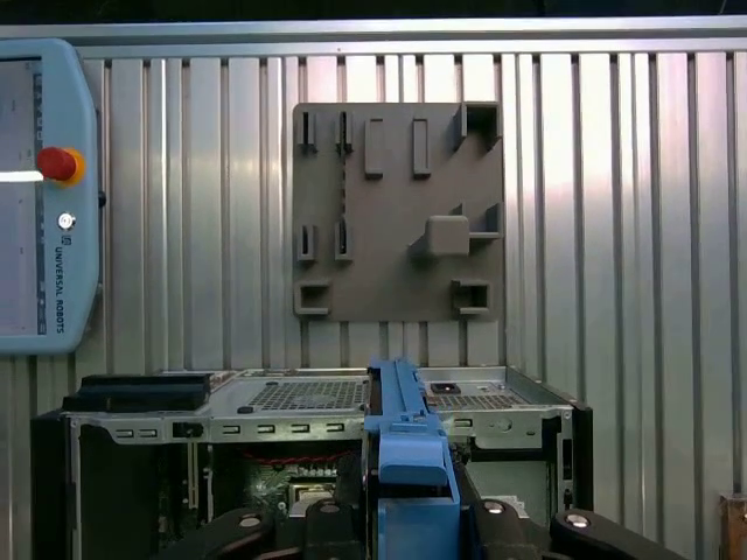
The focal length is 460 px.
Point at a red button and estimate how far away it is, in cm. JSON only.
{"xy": [55, 162], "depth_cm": 40.1}
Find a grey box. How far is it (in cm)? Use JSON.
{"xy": [398, 181], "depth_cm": 45.3}
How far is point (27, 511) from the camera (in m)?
0.466
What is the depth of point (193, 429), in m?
0.292
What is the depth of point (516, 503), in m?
0.304
